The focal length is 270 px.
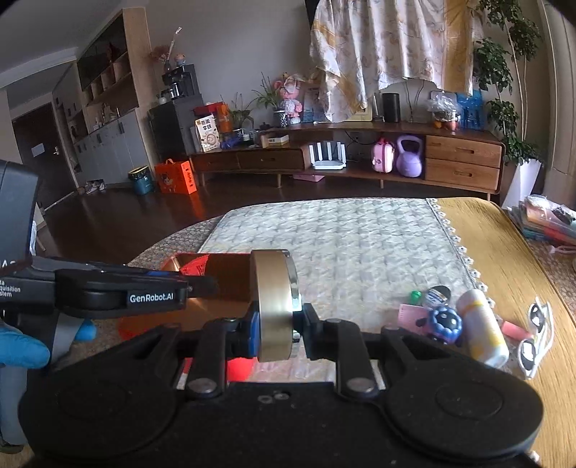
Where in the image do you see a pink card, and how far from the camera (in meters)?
(410, 314), 0.318 meters

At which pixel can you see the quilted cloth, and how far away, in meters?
[360,244], 0.488 meters

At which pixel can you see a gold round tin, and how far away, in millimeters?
(274,306), 122 millimeters

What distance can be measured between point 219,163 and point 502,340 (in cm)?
230.1

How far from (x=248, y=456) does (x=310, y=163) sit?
6.559ft

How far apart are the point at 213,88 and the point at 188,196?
1072 mm

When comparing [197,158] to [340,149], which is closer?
[340,149]

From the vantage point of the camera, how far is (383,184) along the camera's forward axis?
1.81m

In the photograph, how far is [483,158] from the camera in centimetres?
119.7

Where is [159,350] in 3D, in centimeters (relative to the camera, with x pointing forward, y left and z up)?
(7.1, 3.7, -3.2)

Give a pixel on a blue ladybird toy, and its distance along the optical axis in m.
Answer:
(445,321), 0.256 m

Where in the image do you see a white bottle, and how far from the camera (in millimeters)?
(482, 324), 239 millimeters

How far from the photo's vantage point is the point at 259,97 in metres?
2.02

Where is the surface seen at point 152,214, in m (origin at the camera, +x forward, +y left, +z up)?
(2.152, 1.139, 0.274)

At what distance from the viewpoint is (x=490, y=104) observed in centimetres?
116.5

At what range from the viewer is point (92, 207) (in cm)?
290.5

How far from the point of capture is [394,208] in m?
0.58

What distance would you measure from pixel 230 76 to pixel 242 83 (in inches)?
5.91

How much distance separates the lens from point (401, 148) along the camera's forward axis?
1506 millimetres

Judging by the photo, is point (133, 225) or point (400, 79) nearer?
point (400, 79)

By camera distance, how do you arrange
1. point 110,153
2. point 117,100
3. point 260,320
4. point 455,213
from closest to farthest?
point 260,320
point 455,213
point 117,100
point 110,153

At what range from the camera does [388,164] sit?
157.7 centimetres
